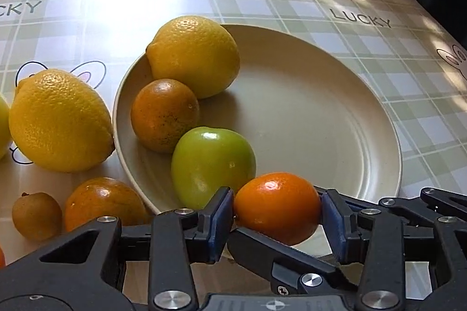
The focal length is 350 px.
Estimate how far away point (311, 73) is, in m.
0.294
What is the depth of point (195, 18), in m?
0.224
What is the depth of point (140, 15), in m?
0.301
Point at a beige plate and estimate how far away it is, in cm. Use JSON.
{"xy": [310, 120], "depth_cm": 26.9}
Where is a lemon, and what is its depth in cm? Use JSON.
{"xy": [61, 127], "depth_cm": 15.5}
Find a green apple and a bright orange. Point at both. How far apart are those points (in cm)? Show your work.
Green apple: pixel (211, 159), depth ≈ 17.4 cm
Bright orange: pixel (279, 205), depth ≈ 13.5 cm
Offset across the image ≈ 3.6 cm
Depth offset = 17.4 - 13.5 = 3.9 cm
Distance = sqrt(offset across the image^2 + depth offset^2) = sqrt(3.6^2 + 3.9^2) = 5.3 cm
